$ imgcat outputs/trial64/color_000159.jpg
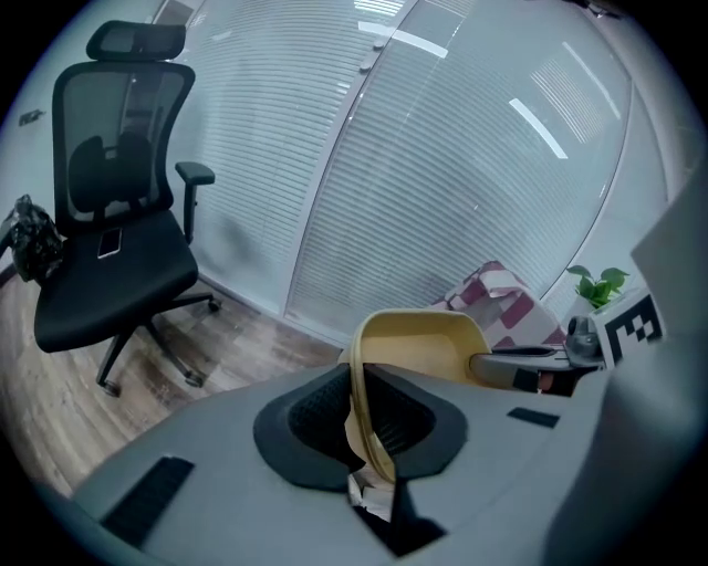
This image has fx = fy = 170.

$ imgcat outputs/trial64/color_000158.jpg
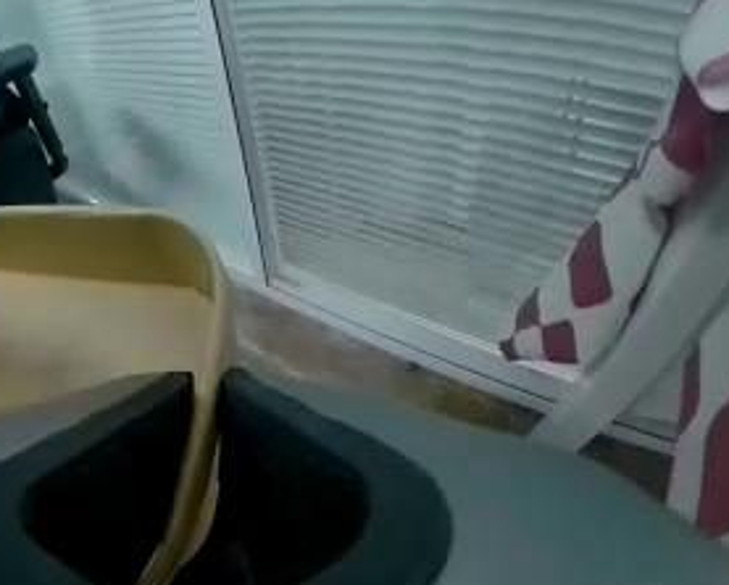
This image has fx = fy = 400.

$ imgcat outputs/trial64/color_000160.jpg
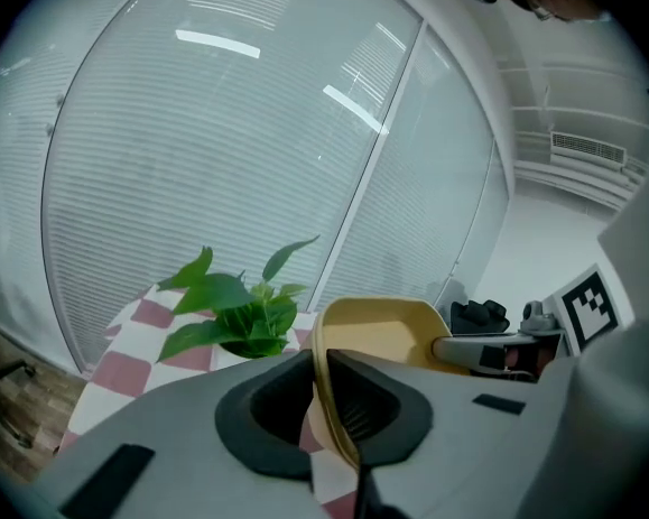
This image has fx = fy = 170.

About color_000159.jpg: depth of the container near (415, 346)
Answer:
15.9 cm
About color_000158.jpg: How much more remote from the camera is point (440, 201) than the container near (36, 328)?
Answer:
47.0 cm
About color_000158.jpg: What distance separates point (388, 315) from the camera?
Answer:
84.8 cm
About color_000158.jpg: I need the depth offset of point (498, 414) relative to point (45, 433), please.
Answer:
74.7 cm
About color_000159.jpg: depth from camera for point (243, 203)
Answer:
54.0 cm
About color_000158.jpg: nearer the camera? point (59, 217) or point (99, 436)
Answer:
point (99, 436)
